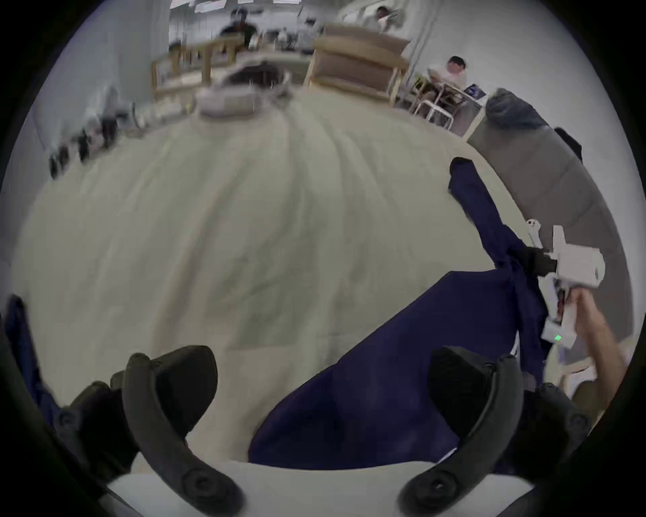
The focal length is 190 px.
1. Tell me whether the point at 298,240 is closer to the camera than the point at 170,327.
no
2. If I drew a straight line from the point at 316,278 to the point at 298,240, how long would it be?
Straight line: 40 millimetres.
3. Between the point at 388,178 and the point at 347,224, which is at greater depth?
The point at 388,178, by depth.
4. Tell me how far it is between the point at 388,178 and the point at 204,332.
Looks like 296 millimetres.
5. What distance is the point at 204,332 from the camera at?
That's 122 millimetres.
